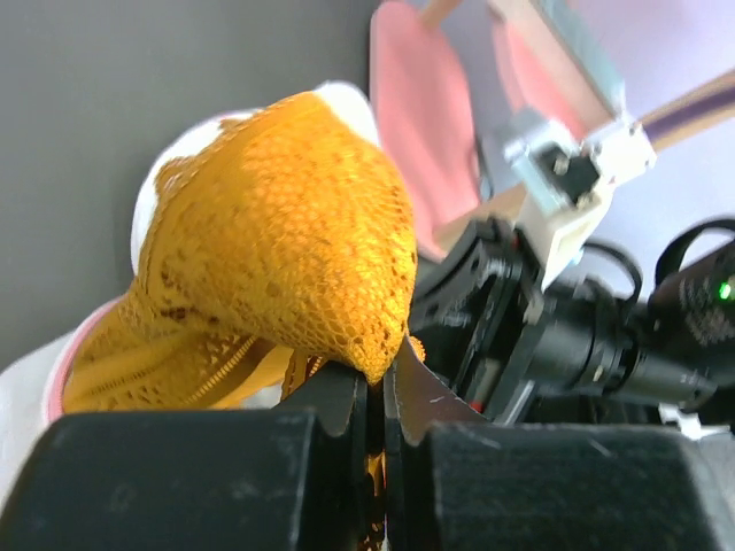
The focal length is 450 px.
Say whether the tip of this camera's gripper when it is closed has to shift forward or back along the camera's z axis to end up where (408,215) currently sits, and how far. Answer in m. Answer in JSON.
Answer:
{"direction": "back", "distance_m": 0.043}

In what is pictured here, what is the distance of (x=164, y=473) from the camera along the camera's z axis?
32mm

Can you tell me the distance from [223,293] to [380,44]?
21.29 inches

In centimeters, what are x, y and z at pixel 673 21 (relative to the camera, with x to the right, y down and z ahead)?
(37.7, -32.1, 55.8)

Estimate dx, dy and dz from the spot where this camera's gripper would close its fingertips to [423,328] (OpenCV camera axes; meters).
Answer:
(0.024, 0.008, 0.079)

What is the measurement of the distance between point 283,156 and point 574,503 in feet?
0.287

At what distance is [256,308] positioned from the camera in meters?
0.097

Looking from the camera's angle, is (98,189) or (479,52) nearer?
(98,189)

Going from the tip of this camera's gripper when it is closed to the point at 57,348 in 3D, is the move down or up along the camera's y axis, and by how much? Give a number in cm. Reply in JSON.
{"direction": "down", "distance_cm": 2.3}

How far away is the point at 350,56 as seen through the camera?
0.543m

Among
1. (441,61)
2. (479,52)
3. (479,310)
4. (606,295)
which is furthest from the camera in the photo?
(479,52)

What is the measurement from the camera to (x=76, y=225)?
28.7 centimetres

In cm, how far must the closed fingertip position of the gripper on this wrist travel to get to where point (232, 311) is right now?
5.9

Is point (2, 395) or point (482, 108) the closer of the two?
point (2, 395)

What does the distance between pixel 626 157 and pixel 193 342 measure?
175mm

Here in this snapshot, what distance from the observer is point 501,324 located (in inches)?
8.37

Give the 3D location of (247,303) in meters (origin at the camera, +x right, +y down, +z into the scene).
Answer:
(-0.027, 0.006, 0.098)

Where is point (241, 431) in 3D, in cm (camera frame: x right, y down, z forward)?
(-1.0, 1.2, 3.4)

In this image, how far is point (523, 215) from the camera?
0.219 metres

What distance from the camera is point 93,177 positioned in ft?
0.994

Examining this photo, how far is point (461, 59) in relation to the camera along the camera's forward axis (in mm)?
703

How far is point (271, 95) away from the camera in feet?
1.434

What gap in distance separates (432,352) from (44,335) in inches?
8.76

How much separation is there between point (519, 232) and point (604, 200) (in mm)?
45

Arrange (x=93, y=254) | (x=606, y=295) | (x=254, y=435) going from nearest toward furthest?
(x=254, y=435)
(x=606, y=295)
(x=93, y=254)

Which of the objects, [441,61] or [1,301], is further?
[441,61]

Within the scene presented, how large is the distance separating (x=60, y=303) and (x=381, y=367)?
25.3 centimetres
